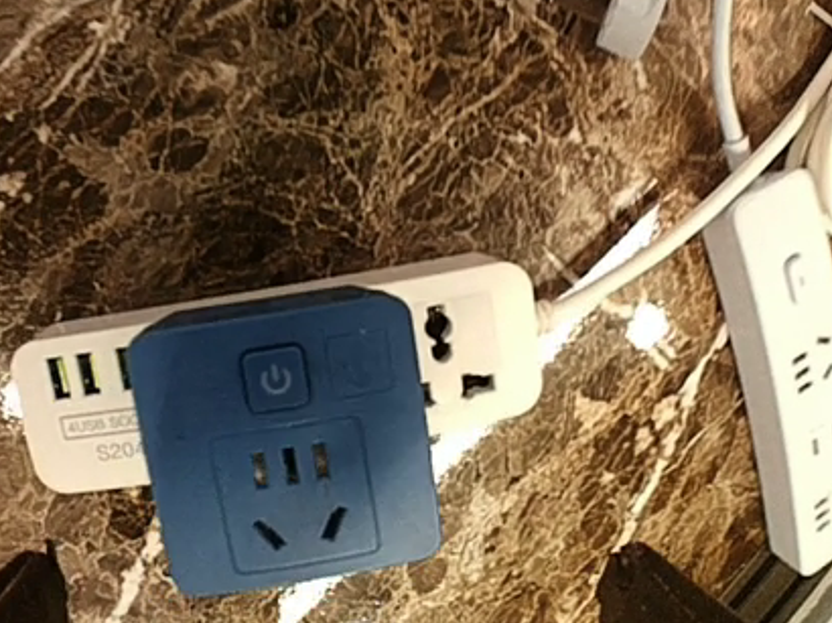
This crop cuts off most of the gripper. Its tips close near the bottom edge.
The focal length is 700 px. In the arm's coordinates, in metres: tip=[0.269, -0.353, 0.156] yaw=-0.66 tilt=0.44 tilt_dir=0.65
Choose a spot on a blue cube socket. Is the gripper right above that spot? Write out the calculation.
Blue cube socket: pixel (276, 406)
Where the gripper would land: (314, 492)
Error right in the picture ~ -0.008 m
Error up in the picture ~ 0.019 m
Picture right, in the arm's axes = (cos(yaw), sin(yaw)) = (cos(-0.66), sin(-0.66)) = (0.790, -0.613)
Picture up, in the arm's axes = (-sin(yaw), cos(yaw)) = (0.613, 0.790)
Move = error right * picture right + error up * picture up = -0.008 * (0.790, -0.613) + 0.019 * (0.613, 0.790) = (0.005, 0.020) m
Target = tip + move = (0.269, -0.353) + (0.005, 0.020) = (0.274, -0.333) m
Distance to move = sqrt(0.005**2 + 0.020**2) = 0.021 m
Lined up (within 0.02 m)? 0.021 >= 0.02, so no
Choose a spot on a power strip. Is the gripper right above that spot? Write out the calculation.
Power strip: pixel (770, 244)
Where the gripper would land: (314, 492)
Error right in the picture ~ 0.169 m
Error up in the picture ~ 0.046 m
Picture right, in the arm's axes = (cos(yaw), sin(yaw)) = (cos(-0.66), sin(-0.66)) = (0.790, -0.613)
Picture up, in the arm's axes = (-sin(yaw), cos(yaw)) = (0.613, 0.790)
Move = error right * picture right + error up * picture up = 0.169 * (0.790, -0.613) + 0.046 * (0.613, 0.790) = (0.162, -0.067) m
Target = tip + move = (0.269, -0.353) + (0.162, -0.067) = (0.431, -0.420) m
Distance to move = sqrt(0.162**2 + (-0.067)**2) = 0.175 m
Lined up (within 0.02 m)? 0.175 >= 0.02, so no
